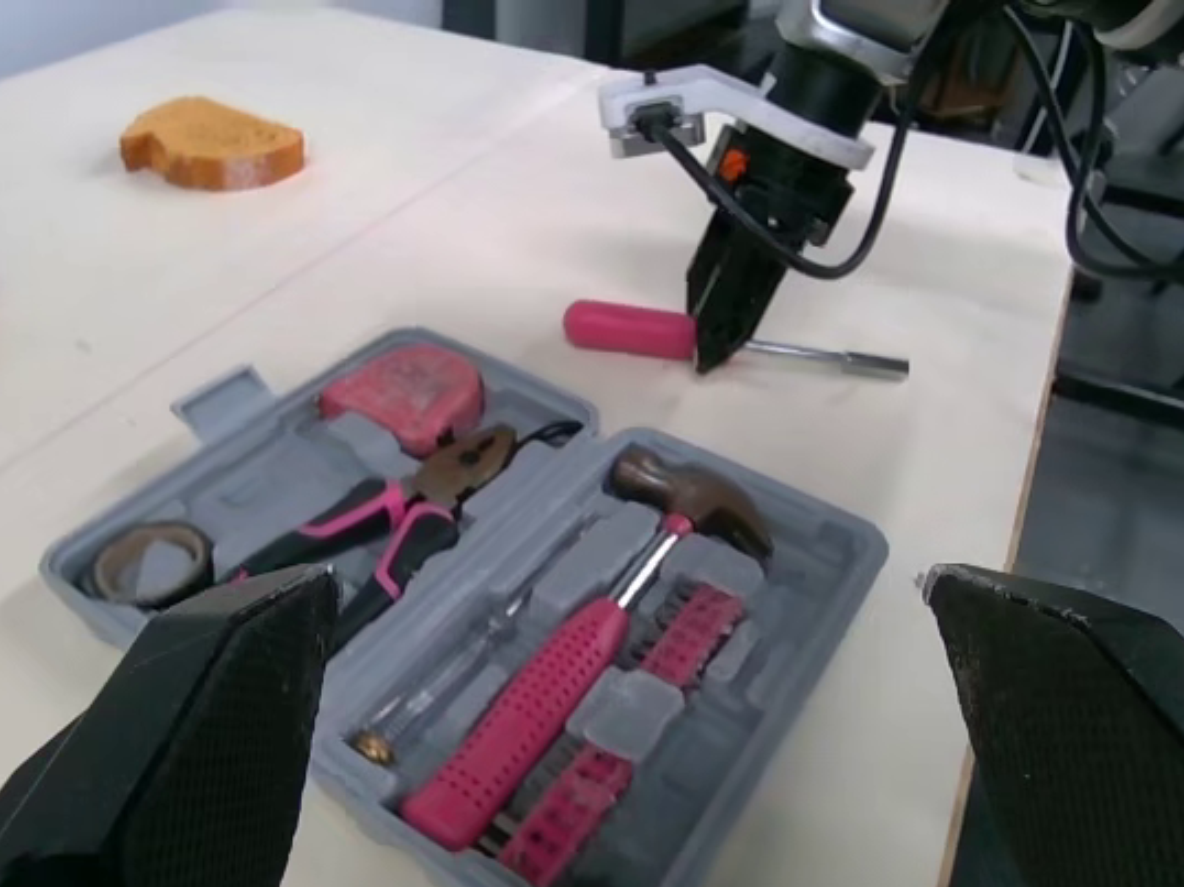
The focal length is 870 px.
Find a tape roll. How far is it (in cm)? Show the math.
Pixel: (157, 562)
Endpoints: (91, 565), (212, 565)
Size in the image = 212 - 91 = 121 px
Physical size ≈ 4.3 cm
Depth = focal length * physical size / size in the image = 870 * 4.3 / 121 = 30.9 cm
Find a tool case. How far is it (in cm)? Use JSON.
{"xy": [628, 804], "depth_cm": 25.8}
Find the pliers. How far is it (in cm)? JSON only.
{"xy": [417, 507], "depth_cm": 33.0}
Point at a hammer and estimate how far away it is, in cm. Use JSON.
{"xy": [452, 808], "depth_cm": 24.5}
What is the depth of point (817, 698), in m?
0.295
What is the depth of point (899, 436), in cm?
40.0
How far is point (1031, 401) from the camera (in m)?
0.425
